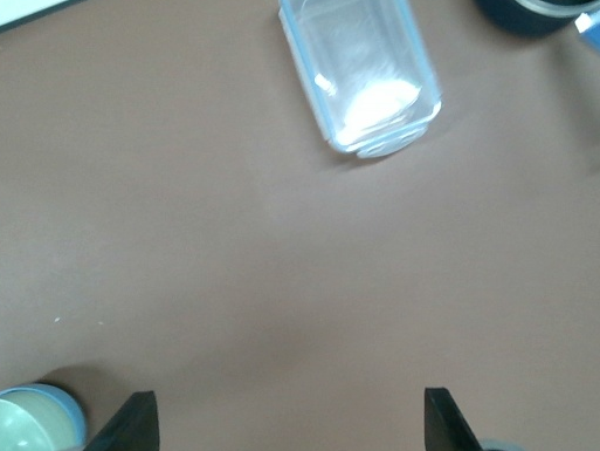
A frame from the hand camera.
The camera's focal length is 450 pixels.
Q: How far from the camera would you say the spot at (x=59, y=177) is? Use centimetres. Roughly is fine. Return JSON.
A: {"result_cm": 61}
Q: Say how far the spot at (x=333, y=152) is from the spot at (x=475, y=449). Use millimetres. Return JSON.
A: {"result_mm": 498}
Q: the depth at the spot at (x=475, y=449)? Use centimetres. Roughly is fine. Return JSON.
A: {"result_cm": 11}
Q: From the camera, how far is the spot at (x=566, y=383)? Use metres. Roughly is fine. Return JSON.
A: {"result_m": 0.59}
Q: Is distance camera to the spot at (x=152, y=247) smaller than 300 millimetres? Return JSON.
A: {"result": false}
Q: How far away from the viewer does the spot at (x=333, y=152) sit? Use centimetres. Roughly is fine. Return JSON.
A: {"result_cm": 59}
